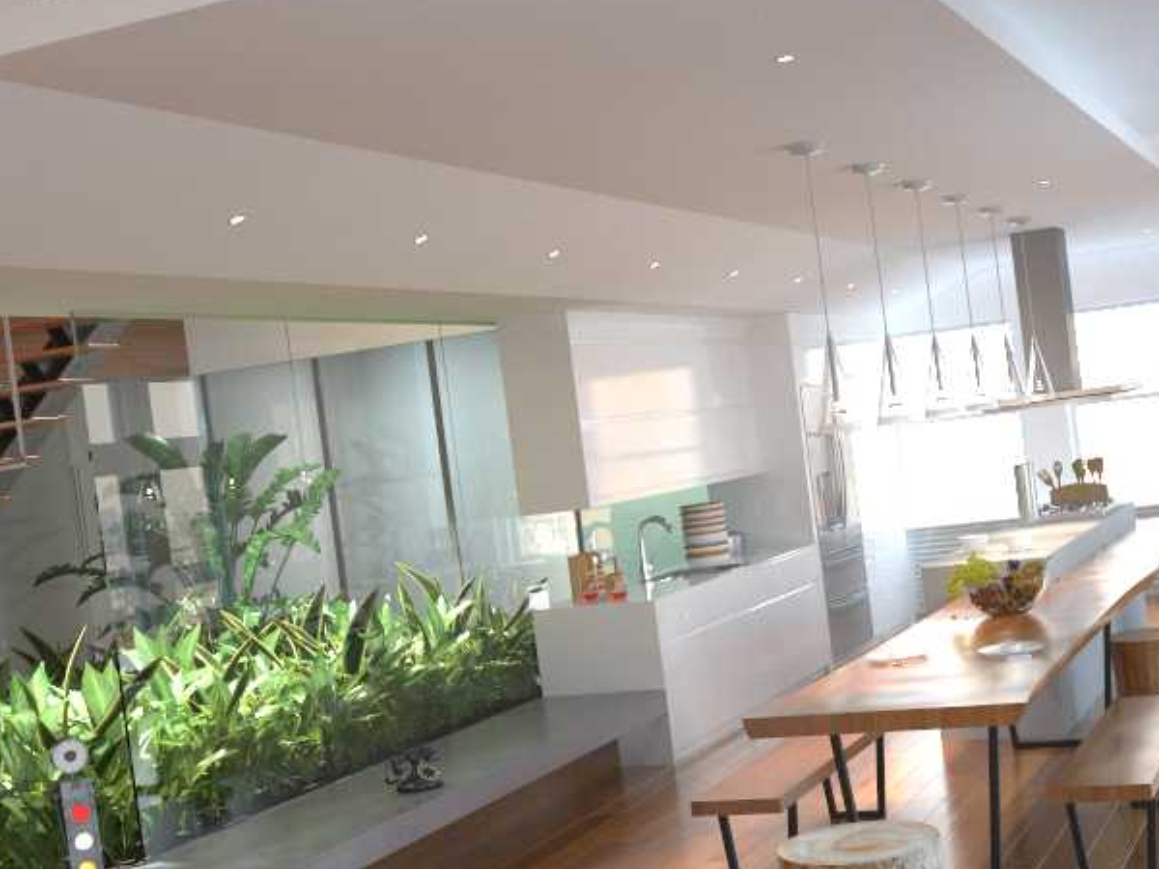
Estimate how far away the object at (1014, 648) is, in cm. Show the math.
Edges: (977, 651), (1041, 648)
Actual span ≈ 22.2 cm
Span in pixels = √((1041 − 977)² + (651 − 648)²) = 64 px
Focal length ≈ 1710 px
Distance = focal length × actual span / span in pixels = 1710 × 22.2 / 64 = 593.2 cm
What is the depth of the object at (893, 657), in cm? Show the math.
Edges: (866, 658), (927, 656)
Actual span ≈ 22.0 cm
Span in pixels = √((927 − 866)² + (658 − 656)²) = 61 px
Distance = focal length × actual span / span in pixels = 1710 × 22.0 / 61 = 616.7 cm
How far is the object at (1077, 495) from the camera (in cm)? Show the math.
Edges: (1049, 498), (1109, 492)
Actual span ≈ 37.0 cm
Span in pixels = √((1109 − 1049)² + (498 − 492)²) = 60 px
Distance = focal length × actual span / span in pixels = 1710 × 37.0 / 60 = 1054.5 cm
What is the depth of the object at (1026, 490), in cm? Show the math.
Edges: (1021, 463), (1029, 525)
Actual span ≈ 36.2 cm
Span in pixels = √((1029 − 1021)² + (525 − 463)²) = 63 px
Distance = focal length × actual span / span in pixels = 1710 × 36.2 / 63 = 982.6 cm
